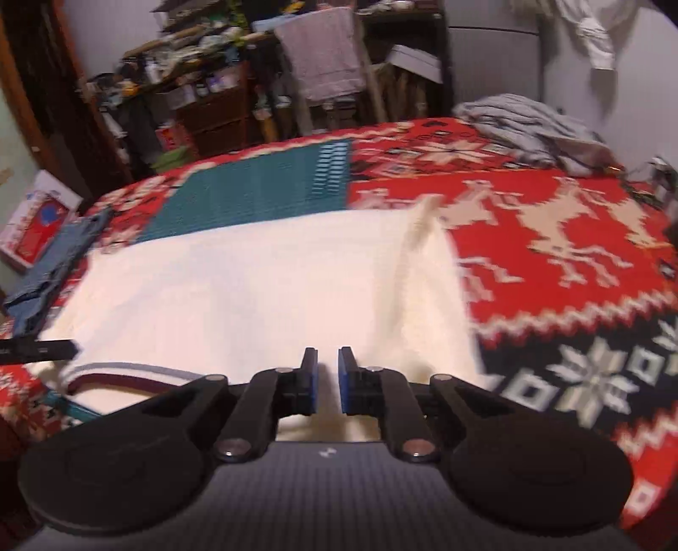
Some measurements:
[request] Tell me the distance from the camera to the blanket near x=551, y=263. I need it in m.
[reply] Approximately 0.194 metres.
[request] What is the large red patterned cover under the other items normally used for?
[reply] Covering a bed
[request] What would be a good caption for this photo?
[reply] A black gripper reaches over a white cloth on a red patterned blanket in a cluttered room.
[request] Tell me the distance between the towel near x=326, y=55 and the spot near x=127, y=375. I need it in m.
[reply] Approximately 1.203 metres.
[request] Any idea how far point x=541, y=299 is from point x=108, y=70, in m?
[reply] Approximately 2.814 metres.
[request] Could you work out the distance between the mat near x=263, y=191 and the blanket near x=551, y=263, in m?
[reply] Approximately 0.325 metres.
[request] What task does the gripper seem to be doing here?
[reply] It seems to be folding or arranging a white cloth.
